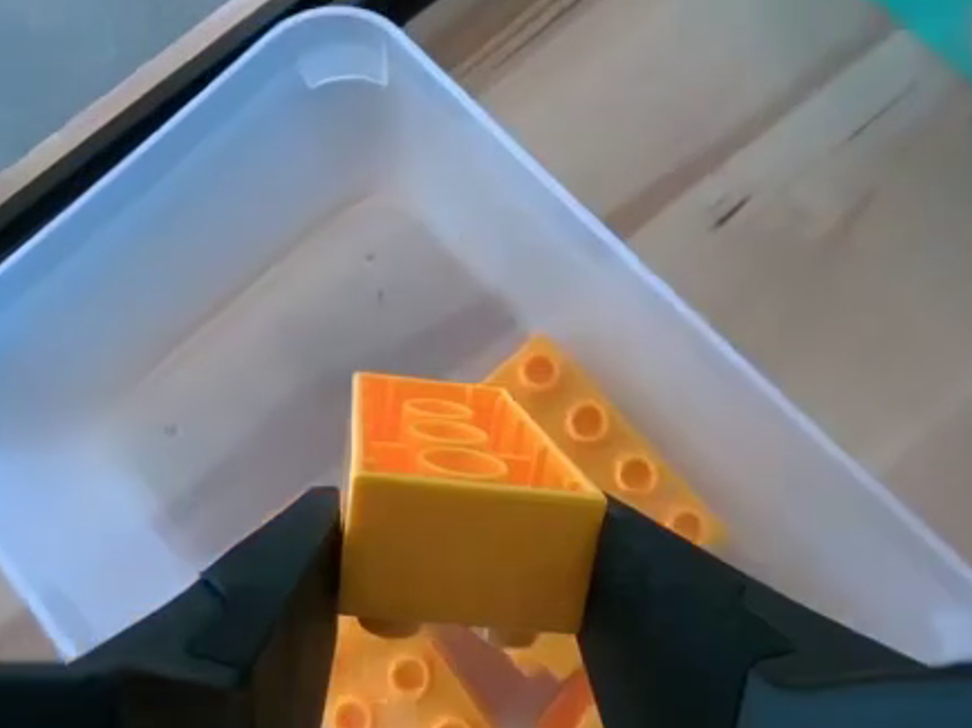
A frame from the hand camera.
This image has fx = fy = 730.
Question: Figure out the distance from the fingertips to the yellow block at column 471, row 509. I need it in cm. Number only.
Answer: 2.1

